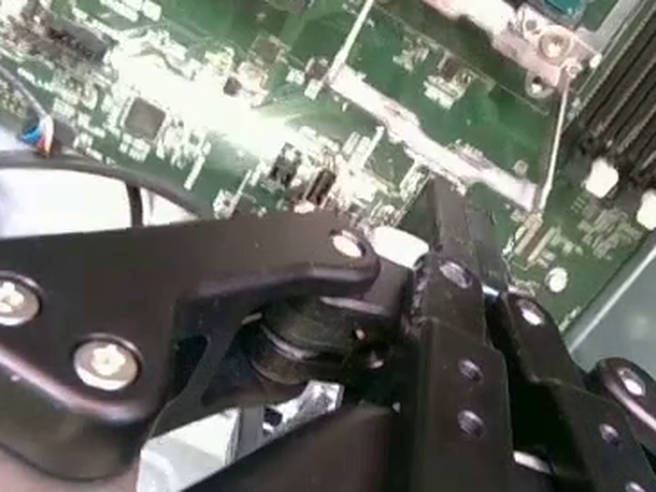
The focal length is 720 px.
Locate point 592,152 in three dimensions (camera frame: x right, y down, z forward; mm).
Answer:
(82, -29, 216)

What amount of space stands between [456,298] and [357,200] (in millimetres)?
123

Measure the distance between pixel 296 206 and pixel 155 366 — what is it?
0.526 feet

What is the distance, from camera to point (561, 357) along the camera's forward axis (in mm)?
119

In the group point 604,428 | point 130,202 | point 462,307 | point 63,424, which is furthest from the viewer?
point 130,202

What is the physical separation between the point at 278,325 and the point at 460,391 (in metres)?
0.034

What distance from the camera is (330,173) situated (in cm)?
22.4

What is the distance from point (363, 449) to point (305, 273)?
0.104ft

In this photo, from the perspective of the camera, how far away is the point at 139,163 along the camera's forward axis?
24.2cm

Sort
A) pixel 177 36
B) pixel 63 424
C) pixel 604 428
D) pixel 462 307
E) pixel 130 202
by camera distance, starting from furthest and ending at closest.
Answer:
pixel 130 202 > pixel 177 36 > pixel 462 307 > pixel 604 428 > pixel 63 424

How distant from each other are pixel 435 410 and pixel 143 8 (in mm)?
178

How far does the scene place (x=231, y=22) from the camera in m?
0.220

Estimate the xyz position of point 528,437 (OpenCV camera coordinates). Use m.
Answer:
(0.030, 0.028, 0.102)

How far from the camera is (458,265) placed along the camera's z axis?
0.132 meters

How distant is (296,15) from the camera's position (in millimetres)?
218

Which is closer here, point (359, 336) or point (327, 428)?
point (327, 428)

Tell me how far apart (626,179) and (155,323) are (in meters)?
0.176

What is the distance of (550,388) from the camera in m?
0.102

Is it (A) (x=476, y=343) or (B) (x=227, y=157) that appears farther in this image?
(B) (x=227, y=157)

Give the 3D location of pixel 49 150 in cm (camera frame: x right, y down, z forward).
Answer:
(-8.3, -2.9, 22.3)

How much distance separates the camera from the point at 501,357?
0.331 feet

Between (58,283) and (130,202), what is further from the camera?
(130,202)

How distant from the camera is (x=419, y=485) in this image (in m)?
0.071
